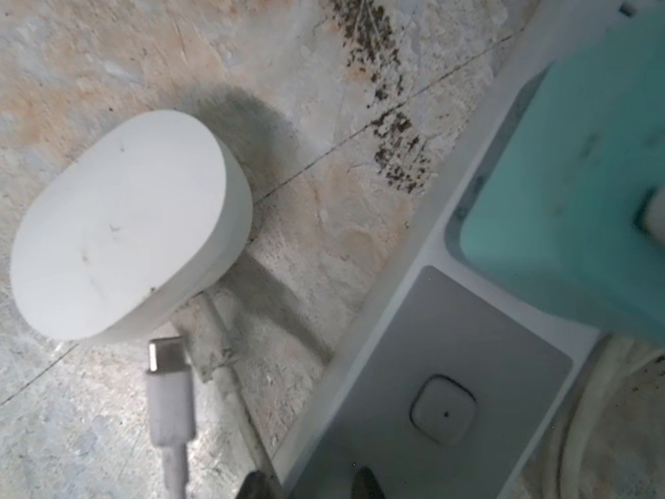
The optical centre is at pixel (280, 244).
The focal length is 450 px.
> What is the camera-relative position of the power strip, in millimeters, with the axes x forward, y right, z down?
100, 29, 19
